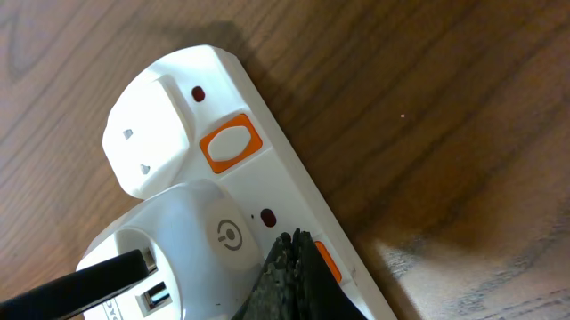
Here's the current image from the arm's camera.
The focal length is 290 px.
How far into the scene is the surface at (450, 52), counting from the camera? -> approximately 9.7 cm
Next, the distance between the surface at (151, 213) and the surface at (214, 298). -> approximately 3.0 cm
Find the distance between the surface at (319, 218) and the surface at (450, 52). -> approximately 7.3 cm
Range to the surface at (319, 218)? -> approximately 10.6 cm
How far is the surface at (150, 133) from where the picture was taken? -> approximately 11.9 cm
